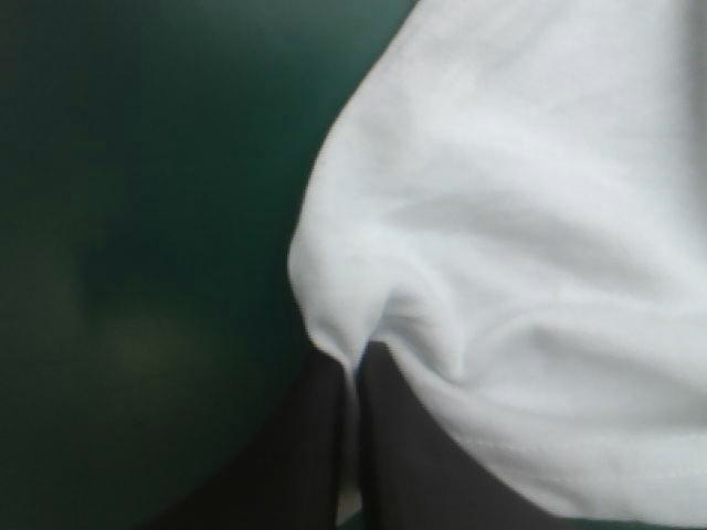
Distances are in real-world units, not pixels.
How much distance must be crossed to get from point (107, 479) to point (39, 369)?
2.9cm

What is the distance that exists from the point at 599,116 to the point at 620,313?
0.137ft

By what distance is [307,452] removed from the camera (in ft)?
0.248

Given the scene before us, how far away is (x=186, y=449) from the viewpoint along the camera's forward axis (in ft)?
0.390

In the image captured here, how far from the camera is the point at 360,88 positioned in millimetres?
99

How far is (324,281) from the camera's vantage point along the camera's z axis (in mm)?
107

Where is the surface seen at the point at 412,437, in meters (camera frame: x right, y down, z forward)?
(0.009, 0.029, 0.079)

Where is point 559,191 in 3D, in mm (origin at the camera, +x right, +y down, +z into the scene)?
(41, -9, 108)

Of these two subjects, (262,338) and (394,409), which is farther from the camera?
(262,338)

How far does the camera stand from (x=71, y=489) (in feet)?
0.394

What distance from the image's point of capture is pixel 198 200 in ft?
0.337

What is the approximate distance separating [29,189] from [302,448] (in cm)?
6.9

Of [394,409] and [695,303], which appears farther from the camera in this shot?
[695,303]

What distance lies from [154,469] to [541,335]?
3.48 inches

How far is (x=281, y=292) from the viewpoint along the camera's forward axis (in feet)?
0.359

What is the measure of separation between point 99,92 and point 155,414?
66 mm

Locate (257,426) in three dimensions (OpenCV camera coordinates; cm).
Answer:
(-2.0, 4.1, 11.8)

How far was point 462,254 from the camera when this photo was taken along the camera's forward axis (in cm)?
11.3

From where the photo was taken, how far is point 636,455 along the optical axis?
12.5cm
